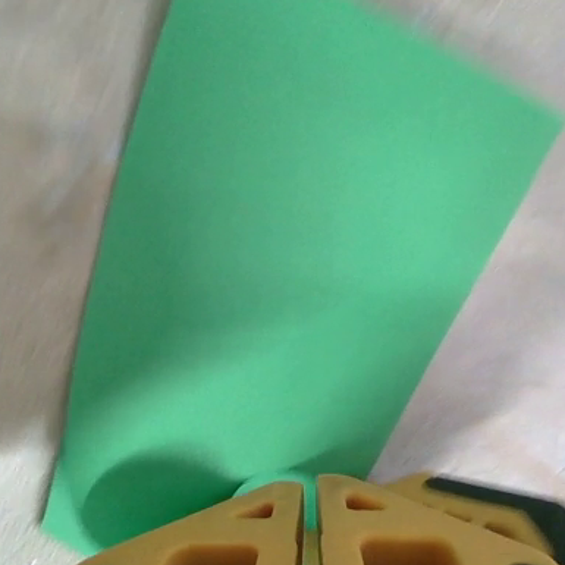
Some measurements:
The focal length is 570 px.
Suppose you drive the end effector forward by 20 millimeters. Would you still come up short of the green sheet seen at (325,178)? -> Yes
